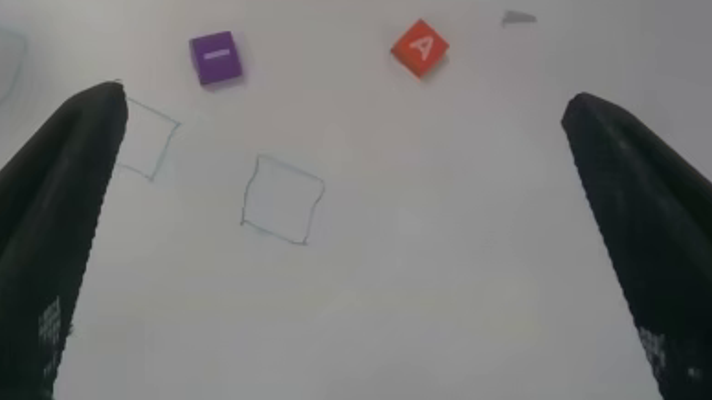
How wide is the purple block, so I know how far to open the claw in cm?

It measures about 3.0 centimetres.

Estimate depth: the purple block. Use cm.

Depth: 41.0 centimetres.

